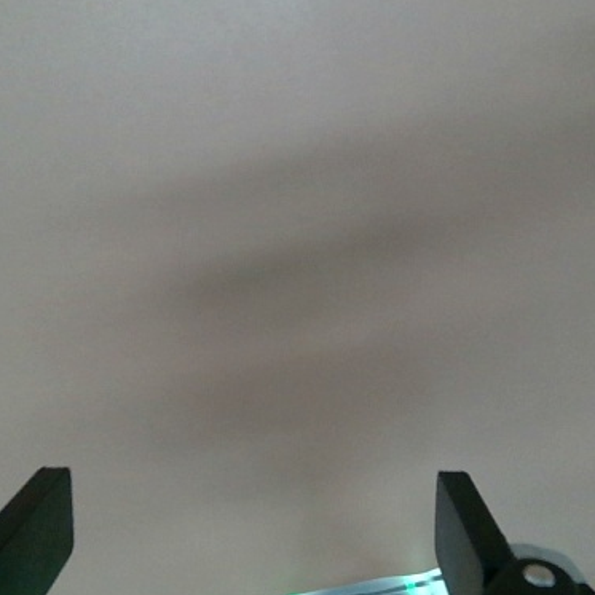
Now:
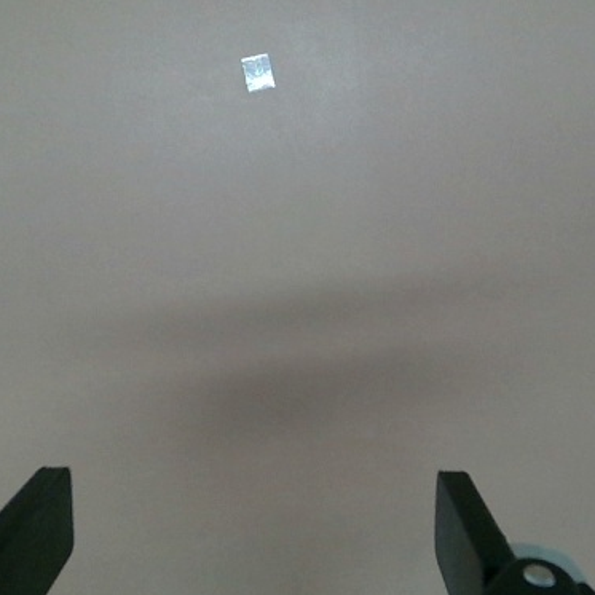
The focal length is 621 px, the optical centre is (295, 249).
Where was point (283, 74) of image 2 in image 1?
out of view
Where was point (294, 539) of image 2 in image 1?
[301, 444]
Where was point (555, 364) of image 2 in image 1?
[550, 244]
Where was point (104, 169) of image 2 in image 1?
[37, 98]
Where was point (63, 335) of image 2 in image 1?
[31, 280]
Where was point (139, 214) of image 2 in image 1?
[85, 142]
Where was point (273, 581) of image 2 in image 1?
[286, 483]
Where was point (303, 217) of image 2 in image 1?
[265, 122]
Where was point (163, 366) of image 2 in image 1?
[141, 297]
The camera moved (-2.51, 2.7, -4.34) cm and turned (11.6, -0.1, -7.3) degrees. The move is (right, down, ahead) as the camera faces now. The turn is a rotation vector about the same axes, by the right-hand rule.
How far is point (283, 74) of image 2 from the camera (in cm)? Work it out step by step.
Match in image 1: out of view, so can't triangulate
Depth by eye ≈ 55.0 cm
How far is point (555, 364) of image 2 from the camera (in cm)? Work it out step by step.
Match in image 1: (550, 244)
Lens distortion: small
Without the rotation = (550, 244) rotated by (-11.6, 0.1, 7.3) degrees = (548, 405)
Shift in y = 405 − 364 = 41 px
Pixels from centre = 405 − 249 = 156 px
Depth = (focal length × move down − pixels from centre × move ahead) / shift = (621 × 2.7 − 156 × (-4.34)) / 41 = (1676.7 − (-677.04)) / 41 = 2353.74 / 41 = 57.4 cm
